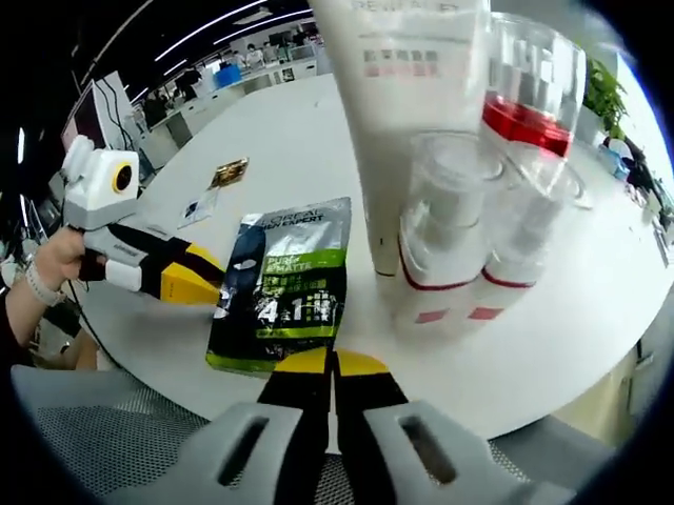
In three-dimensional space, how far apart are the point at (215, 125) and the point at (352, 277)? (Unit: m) 0.703 metres
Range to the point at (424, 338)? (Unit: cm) 12.8 centimetres
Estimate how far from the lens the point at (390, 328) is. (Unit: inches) 5.4 inches
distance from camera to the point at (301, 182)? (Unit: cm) 25.0 centimetres
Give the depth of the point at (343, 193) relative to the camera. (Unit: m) 0.225 metres
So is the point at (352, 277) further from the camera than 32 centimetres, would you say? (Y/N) N
